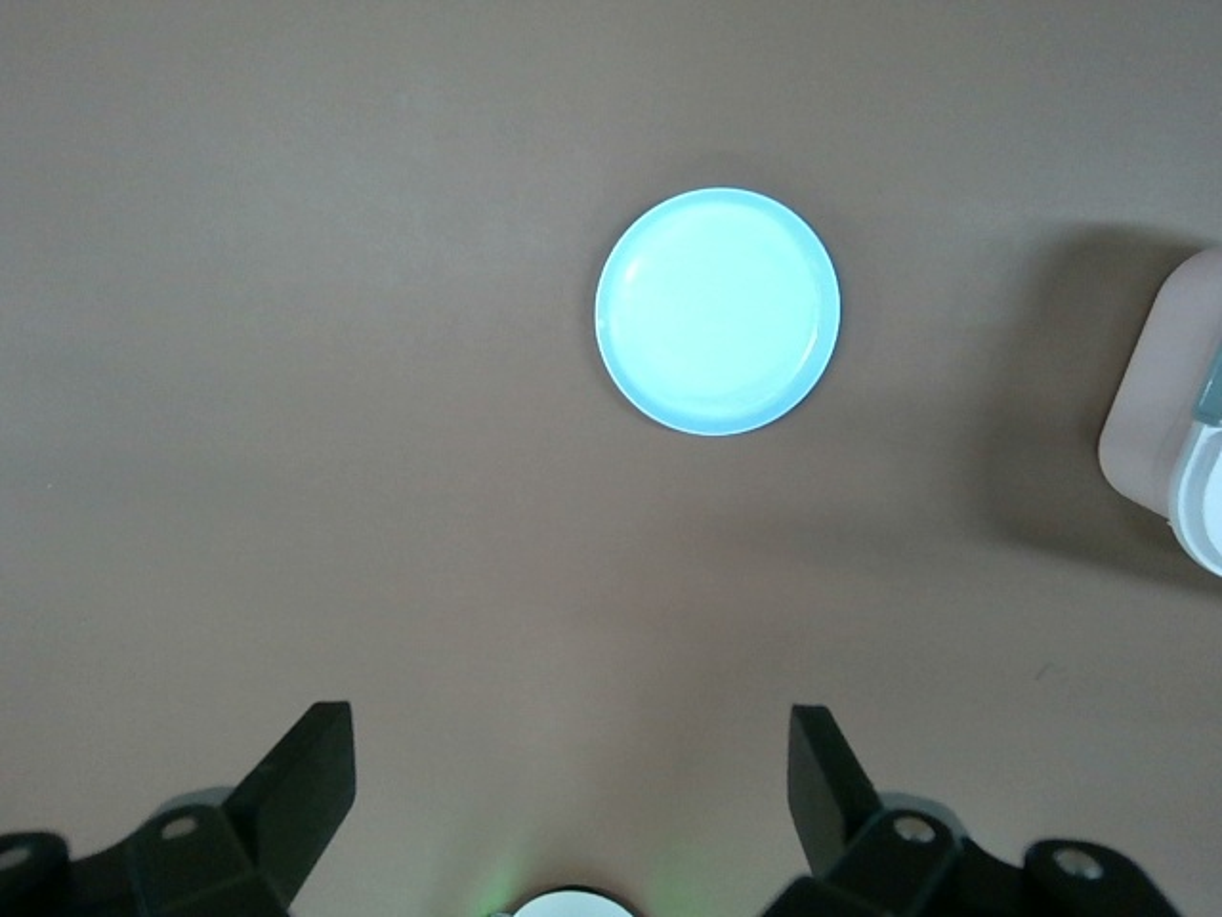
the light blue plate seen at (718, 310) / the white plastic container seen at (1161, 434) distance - 12.3 inches
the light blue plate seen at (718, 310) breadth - 7.3 inches
